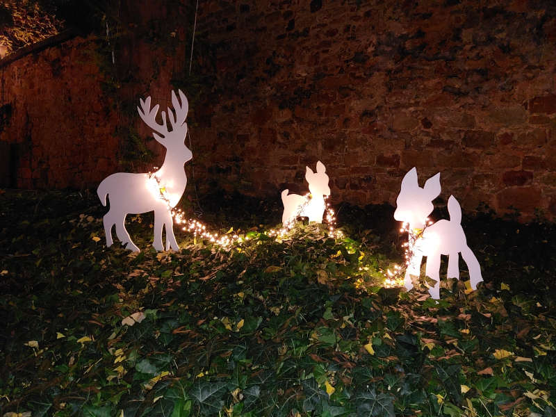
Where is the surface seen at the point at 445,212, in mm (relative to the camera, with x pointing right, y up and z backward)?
(2237, -51, -5004)

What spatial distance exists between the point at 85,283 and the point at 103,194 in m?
1.04

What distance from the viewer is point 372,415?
147 cm

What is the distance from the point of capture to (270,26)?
6.14 meters

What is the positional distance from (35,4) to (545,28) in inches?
353

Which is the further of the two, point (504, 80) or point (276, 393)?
point (504, 80)

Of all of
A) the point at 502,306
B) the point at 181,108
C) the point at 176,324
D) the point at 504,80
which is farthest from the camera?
the point at 504,80

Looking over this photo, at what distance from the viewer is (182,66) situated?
486cm

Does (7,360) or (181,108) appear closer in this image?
(7,360)

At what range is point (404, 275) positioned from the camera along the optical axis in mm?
3191

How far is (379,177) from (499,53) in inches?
82.2

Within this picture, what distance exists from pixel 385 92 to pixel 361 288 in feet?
11.8

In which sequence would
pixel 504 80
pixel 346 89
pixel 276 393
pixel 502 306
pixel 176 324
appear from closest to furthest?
pixel 276 393
pixel 176 324
pixel 502 306
pixel 504 80
pixel 346 89

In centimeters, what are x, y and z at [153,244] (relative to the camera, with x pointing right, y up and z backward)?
(-121, -36, -364)

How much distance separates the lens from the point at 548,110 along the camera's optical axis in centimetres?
438

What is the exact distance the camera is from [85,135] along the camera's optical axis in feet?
26.6

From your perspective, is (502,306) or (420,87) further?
(420,87)

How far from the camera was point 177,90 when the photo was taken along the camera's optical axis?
4.76 m

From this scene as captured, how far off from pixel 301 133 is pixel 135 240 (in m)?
3.17

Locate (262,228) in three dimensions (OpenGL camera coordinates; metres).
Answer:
(-0.20, -0.26, -4.83)

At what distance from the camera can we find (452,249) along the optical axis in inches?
105

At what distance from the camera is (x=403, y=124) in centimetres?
523

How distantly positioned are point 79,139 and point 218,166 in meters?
3.56
